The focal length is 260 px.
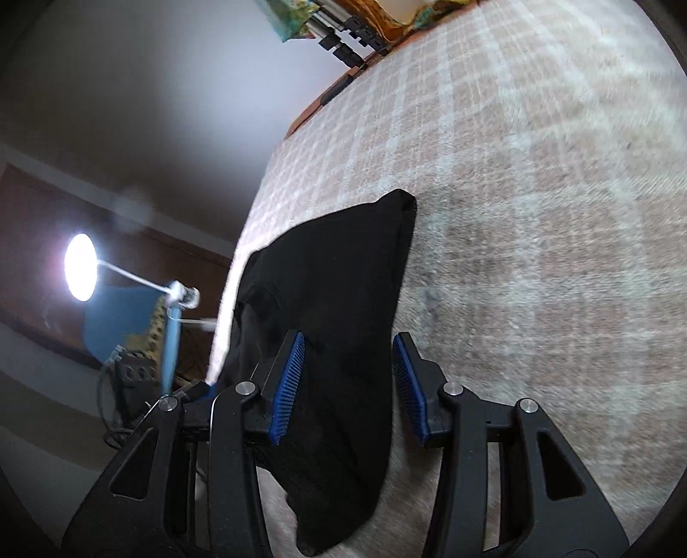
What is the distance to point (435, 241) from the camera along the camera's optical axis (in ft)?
0.434

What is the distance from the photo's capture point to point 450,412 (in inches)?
2.66

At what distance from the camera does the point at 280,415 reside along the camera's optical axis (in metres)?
0.073

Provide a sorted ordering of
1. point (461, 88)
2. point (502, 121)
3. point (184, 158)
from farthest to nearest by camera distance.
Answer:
1. point (184, 158)
2. point (461, 88)
3. point (502, 121)

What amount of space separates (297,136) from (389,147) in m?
0.281

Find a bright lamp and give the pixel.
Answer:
(80, 266)

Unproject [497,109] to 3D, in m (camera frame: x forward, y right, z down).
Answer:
(0.119, 0.094, -0.101)

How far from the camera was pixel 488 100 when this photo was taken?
0.125 m

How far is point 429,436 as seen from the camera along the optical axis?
6.1 cm

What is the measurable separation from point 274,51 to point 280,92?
4.06 inches

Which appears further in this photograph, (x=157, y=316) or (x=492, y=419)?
(x=157, y=316)

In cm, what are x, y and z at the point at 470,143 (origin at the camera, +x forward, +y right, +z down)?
(13.0, 7.5, -7.7)

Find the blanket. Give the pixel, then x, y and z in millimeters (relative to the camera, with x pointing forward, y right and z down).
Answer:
(537,215), at (91, 85, -25)

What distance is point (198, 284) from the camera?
1.462 meters

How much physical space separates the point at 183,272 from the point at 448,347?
65.75 inches

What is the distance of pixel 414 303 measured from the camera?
13.0 cm

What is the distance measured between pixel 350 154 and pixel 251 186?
0.712m

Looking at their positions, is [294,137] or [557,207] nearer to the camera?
[557,207]

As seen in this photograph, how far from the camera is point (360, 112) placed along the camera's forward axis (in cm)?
25.4
